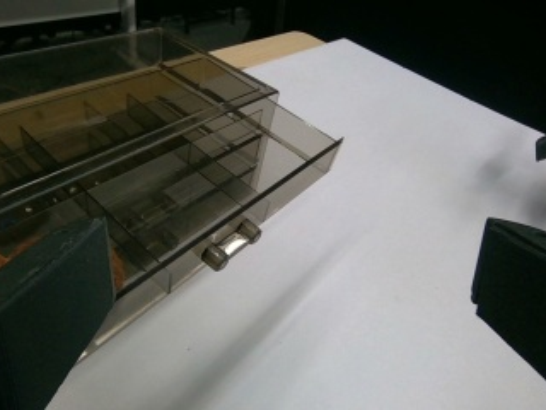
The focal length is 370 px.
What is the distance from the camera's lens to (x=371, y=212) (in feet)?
1.187

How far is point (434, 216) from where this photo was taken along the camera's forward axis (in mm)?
378

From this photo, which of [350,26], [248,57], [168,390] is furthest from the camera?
[350,26]

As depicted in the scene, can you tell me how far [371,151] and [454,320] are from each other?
21.1 centimetres

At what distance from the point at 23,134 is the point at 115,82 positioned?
0.396 feet

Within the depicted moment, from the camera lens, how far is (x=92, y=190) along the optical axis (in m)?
0.187

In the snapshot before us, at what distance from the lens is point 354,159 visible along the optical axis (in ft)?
1.372

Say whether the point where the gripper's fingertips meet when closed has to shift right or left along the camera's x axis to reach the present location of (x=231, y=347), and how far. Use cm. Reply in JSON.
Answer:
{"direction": "left", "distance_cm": 3.3}

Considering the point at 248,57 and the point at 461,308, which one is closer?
the point at 461,308

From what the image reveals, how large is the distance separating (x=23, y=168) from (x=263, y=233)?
19.6cm

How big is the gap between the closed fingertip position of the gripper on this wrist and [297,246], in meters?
0.201

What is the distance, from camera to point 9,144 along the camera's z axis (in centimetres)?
26.6

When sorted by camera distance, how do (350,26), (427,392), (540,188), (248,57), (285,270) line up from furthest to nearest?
(350,26)
(248,57)
(540,188)
(285,270)
(427,392)

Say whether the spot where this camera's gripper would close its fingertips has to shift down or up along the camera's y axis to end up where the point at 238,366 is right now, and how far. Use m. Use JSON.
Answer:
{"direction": "down", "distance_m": 0.095}

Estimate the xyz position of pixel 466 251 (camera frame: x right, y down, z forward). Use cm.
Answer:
(18.1, 4.4, 35.1)

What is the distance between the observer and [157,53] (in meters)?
0.321

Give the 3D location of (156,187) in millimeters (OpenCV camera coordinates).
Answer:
(-72, -11, 227)

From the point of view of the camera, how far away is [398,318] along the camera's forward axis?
0.932 ft

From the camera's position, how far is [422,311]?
29.3cm

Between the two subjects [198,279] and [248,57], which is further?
[248,57]

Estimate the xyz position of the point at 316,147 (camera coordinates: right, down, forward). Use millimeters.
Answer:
(30, -40, 260)

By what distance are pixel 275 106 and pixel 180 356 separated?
0.182m

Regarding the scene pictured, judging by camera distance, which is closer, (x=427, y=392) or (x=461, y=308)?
(x=427, y=392)

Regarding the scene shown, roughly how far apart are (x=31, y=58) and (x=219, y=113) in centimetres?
14.3

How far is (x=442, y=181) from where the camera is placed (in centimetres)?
42.4

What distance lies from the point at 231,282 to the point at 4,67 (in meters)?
0.215

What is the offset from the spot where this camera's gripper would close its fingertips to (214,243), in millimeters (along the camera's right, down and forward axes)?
(-34, 11, 66)
